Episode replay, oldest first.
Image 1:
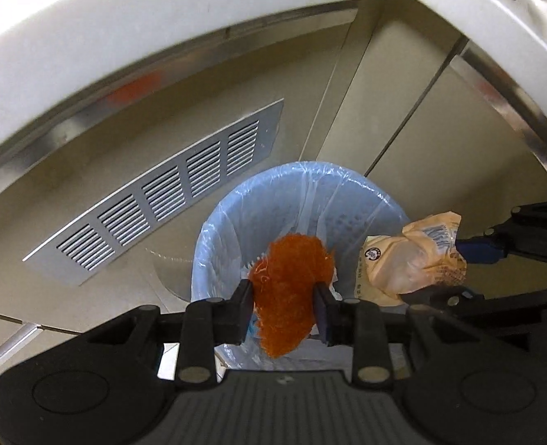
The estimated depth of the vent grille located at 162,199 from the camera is 22.6 cm.
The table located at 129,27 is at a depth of 7.7 cm.
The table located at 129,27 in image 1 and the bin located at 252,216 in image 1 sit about 27.4 cm from each other.
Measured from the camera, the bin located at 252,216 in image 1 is 34.4 cm away.
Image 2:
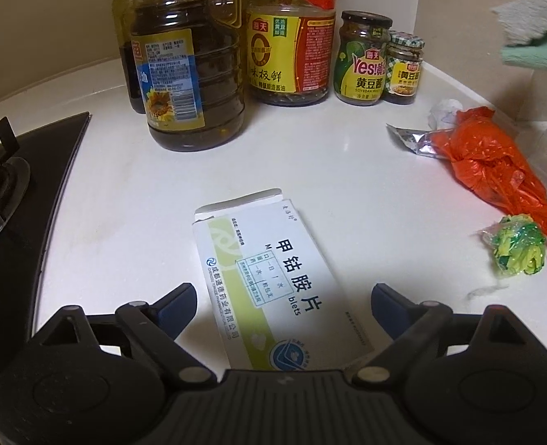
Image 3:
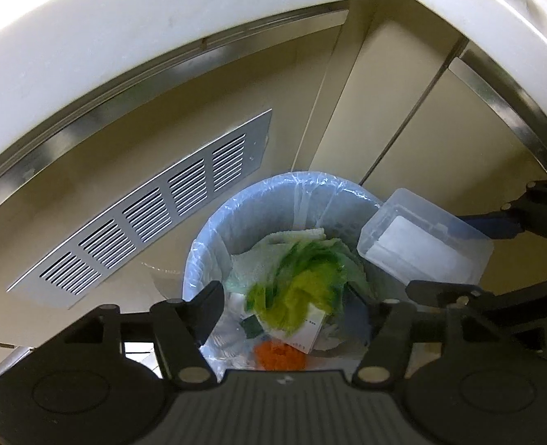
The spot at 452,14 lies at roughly 13.3 cm from the camera.
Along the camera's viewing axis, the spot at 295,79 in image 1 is 21.8 cm out.
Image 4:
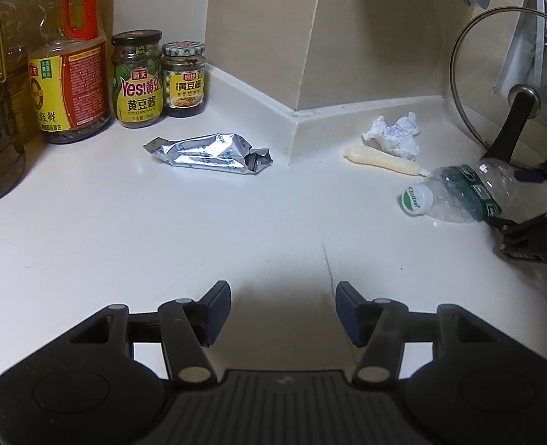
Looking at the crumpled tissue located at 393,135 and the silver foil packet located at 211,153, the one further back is the crumpled tissue.
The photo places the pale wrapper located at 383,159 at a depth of 36.5 cm.
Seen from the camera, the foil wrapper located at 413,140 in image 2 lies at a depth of 29.3 cm.
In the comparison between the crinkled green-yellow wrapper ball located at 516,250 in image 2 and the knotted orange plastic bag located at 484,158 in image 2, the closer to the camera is the crinkled green-yellow wrapper ball.
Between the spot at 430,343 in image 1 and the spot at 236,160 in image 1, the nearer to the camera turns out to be the spot at 430,343 in image 1.
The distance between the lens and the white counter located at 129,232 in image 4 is 23.8 cm.
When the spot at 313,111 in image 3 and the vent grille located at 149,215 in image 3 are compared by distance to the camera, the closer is the vent grille located at 149,215 in image 3.
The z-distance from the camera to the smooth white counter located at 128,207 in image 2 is 24.7 cm.
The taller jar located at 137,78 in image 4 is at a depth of 31.6 cm.
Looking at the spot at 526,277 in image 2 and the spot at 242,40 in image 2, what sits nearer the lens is the spot at 526,277 in image 2.
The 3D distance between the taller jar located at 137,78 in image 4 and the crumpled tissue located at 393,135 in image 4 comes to 33.5 cm.
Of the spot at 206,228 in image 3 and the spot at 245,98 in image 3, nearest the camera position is the spot at 245,98 in image 3.
